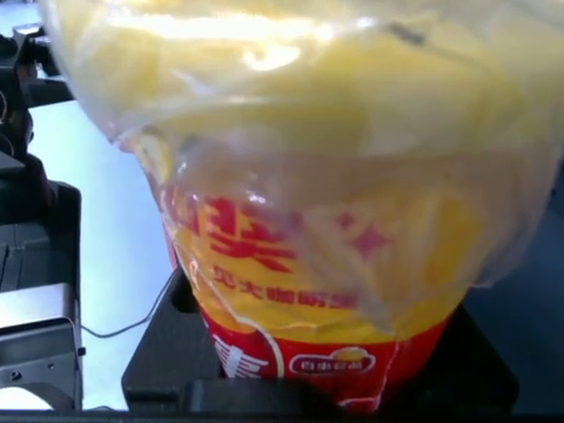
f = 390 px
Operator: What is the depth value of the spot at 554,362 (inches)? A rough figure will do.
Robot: 10 in.
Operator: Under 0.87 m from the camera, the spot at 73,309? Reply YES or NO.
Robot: YES.
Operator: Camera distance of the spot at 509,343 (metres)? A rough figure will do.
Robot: 0.25 m.
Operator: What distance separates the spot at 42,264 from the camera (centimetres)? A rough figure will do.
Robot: 42 cm.
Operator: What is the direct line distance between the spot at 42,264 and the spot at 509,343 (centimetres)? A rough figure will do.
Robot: 45 cm.
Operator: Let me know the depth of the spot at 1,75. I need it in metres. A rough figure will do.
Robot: 0.36 m.
